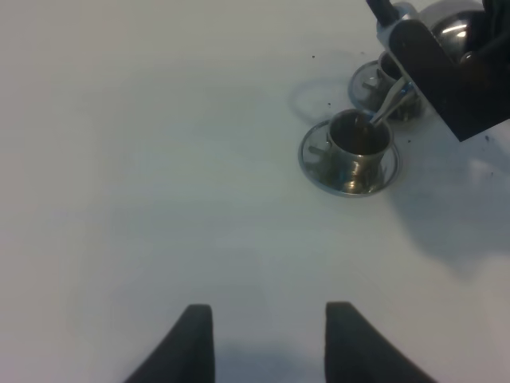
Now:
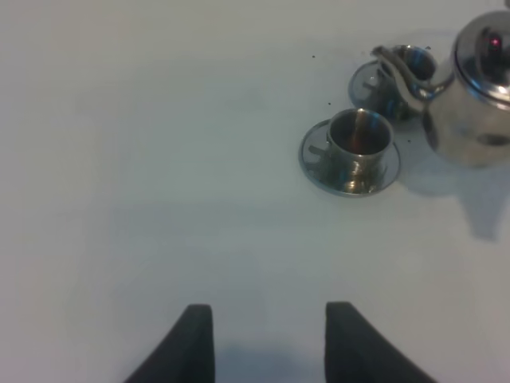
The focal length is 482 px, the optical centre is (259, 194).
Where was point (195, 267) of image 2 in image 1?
[195, 267]
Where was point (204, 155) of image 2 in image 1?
[204, 155]
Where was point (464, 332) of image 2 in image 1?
[464, 331]
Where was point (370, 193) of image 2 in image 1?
[370, 193]
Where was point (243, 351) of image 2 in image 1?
[243, 351]
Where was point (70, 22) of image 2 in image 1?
[70, 23]
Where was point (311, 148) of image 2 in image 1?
[310, 148]
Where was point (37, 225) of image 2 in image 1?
[38, 225]
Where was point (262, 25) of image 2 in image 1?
[262, 25]
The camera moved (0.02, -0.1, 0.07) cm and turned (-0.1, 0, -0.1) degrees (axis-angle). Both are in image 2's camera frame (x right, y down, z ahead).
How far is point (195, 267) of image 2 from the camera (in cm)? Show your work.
Same point in image 1: (195, 267)
Lens distortion: small
Corrected for the turn = (195, 267) rotated by (0.1, 0, 0.1) degrees = (195, 266)
Shift in y = 266 - 267 = -1 px, too small to triangulate
Depth ≈ 38.7 cm
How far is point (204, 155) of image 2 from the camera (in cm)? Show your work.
Same point in image 1: (204, 155)
Lens distortion: small
Corrected for the turn = (204, 155) rotated by (0.1, 0, 0.1) degrees = (204, 154)
Shift in y = 154 - 155 = -1 px, too small to triangulate
Depth ≈ 45.0 cm
